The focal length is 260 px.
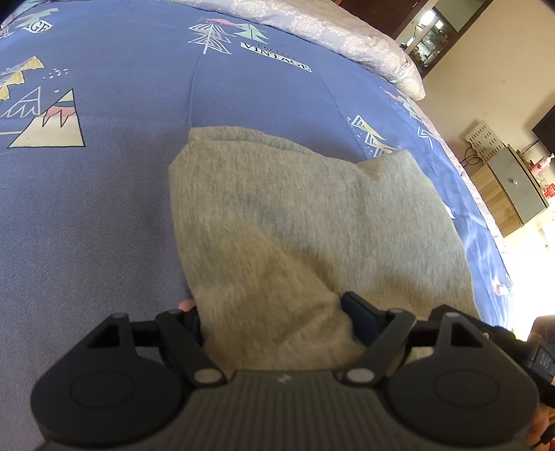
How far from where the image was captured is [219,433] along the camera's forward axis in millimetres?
39

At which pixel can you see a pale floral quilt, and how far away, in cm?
(347, 38), 64.0 cm

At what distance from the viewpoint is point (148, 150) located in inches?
7.28

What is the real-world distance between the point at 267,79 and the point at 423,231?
332 mm

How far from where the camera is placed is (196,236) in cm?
12.5

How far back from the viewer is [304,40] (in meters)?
0.63

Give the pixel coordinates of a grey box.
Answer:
[513, 187]

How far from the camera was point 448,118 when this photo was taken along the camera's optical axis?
4.678 ft

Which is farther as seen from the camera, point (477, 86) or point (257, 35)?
point (477, 86)

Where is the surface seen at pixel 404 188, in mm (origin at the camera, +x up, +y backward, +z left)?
(39, -184, -94)

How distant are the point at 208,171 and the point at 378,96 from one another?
25.78 inches

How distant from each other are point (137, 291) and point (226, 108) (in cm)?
22.3

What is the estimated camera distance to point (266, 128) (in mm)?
274

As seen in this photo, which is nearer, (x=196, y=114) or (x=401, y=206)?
(x=401, y=206)

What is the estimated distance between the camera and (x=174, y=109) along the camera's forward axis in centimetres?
22.4

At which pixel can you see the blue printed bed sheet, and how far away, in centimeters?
[103, 208], 14.4 centimeters

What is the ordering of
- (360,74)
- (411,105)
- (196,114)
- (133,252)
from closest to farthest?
(133,252), (196,114), (360,74), (411,105)

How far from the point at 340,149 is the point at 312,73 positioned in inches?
10.72

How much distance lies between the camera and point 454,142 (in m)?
1.40

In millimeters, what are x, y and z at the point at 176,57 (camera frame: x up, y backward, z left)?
(259, -281, 156)
